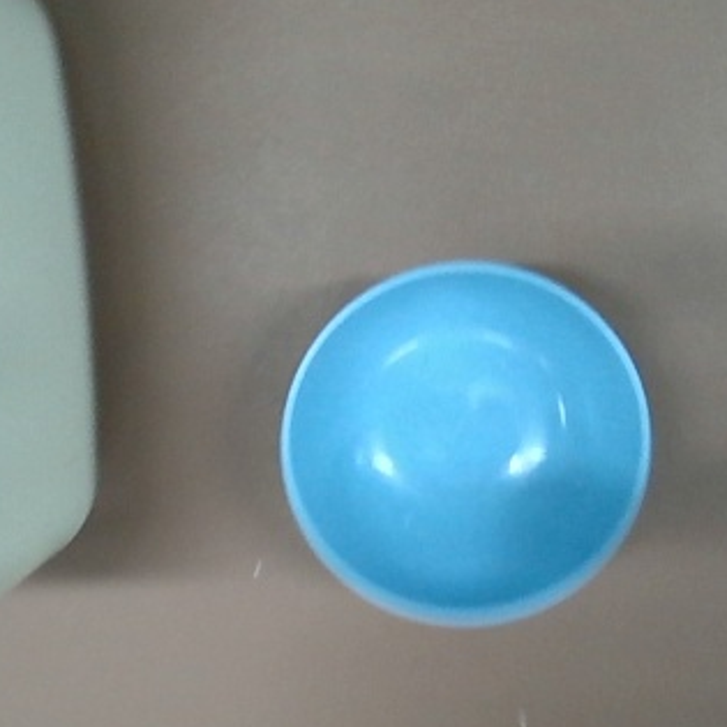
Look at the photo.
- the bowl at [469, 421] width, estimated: 14 cm.
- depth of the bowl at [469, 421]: 37 cm.
